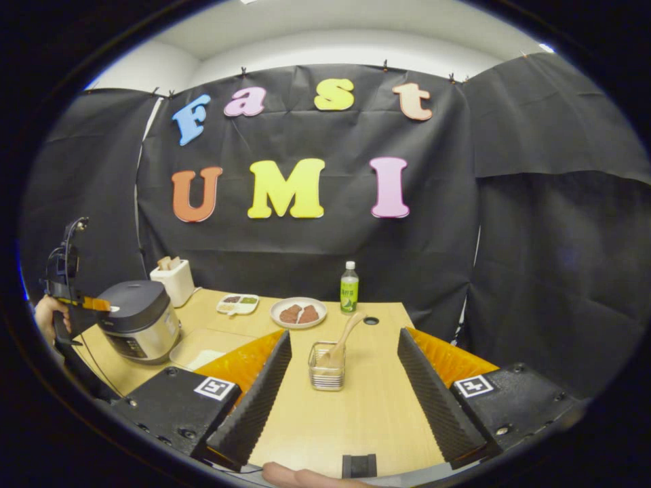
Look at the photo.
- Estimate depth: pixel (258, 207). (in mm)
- 971 millimeters
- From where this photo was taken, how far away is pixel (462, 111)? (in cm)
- 79.6 centimeters
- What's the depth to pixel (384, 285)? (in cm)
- 100.5 centimeters
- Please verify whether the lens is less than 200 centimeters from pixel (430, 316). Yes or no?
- yes
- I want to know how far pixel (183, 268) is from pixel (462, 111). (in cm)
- 162.6 centimeters
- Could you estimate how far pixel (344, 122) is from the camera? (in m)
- 0.901 meters
